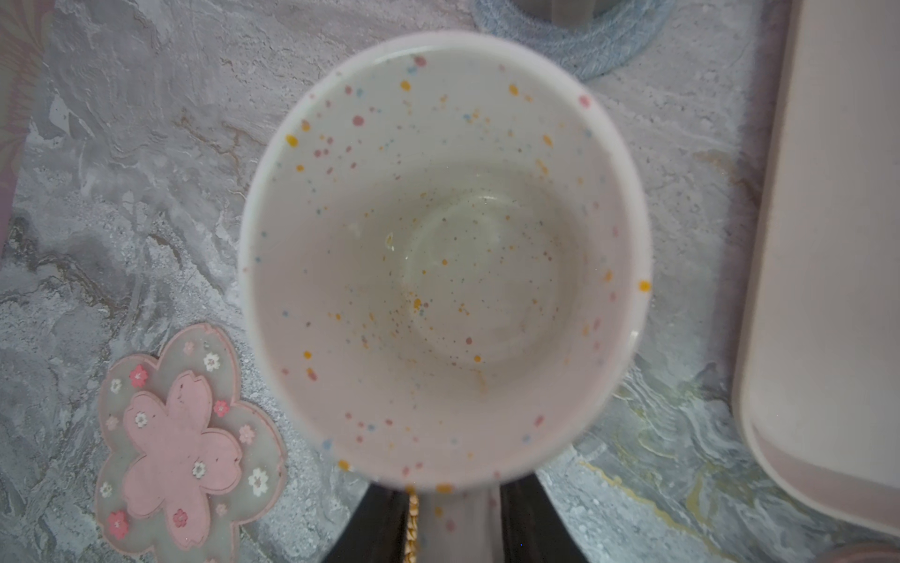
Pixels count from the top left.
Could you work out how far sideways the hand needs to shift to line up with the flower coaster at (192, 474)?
16.4 centimetres left
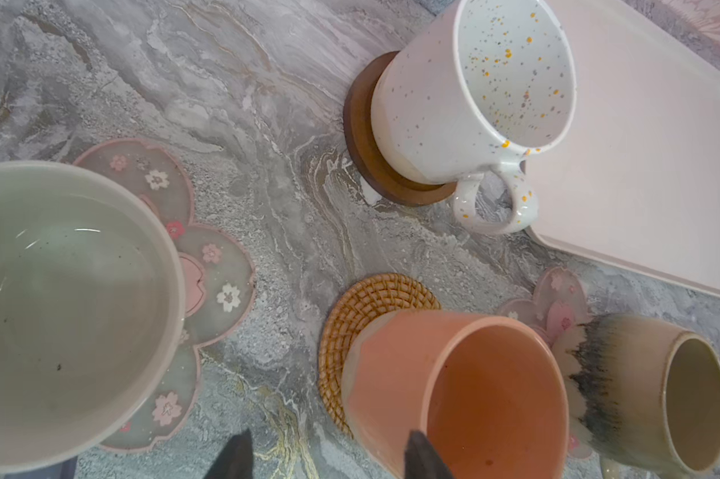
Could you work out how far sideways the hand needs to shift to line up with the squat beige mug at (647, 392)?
20.3 centimetres right
